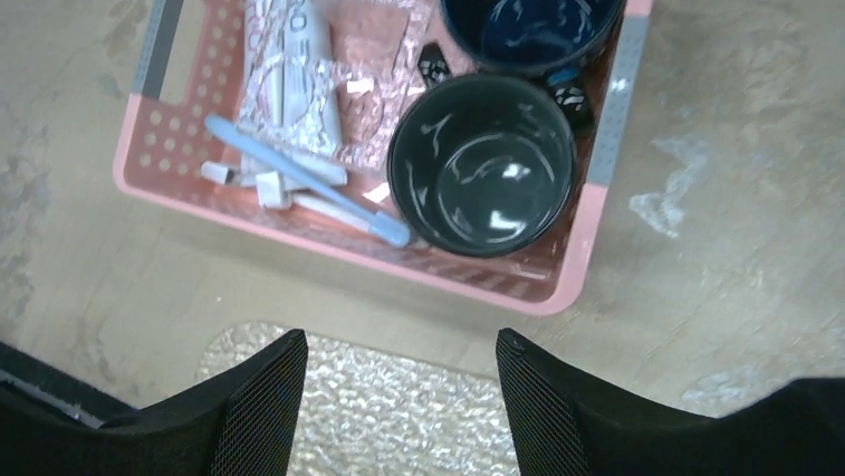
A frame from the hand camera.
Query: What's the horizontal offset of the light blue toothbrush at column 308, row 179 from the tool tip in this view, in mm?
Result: left by 63 mm
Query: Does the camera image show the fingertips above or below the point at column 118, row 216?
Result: below
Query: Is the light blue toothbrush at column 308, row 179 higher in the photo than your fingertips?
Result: yes
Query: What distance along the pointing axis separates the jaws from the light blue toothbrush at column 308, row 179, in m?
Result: 0.176 m
